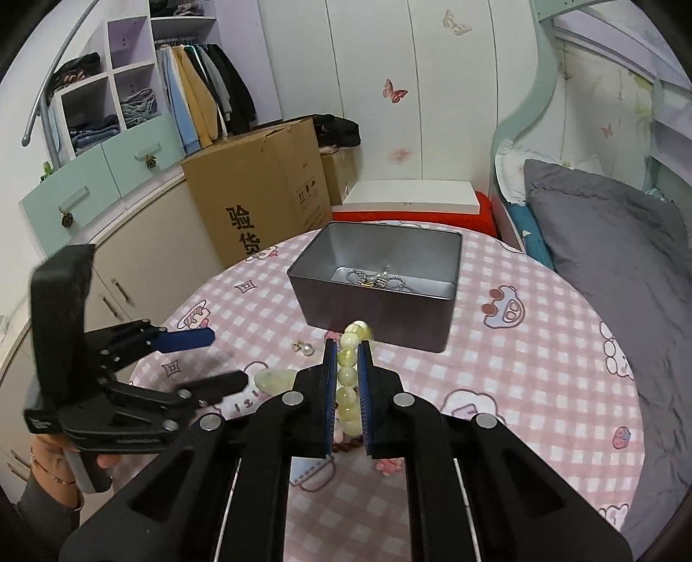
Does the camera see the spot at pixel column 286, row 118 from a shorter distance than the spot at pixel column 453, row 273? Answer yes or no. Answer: No.
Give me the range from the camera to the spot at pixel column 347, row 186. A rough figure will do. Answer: 50 inches.
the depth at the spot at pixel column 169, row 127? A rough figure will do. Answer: 31 inches.
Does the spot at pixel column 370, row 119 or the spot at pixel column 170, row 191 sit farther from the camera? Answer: The spot at pixel column 370, row 119.
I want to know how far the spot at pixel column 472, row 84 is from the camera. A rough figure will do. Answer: 35 inches.
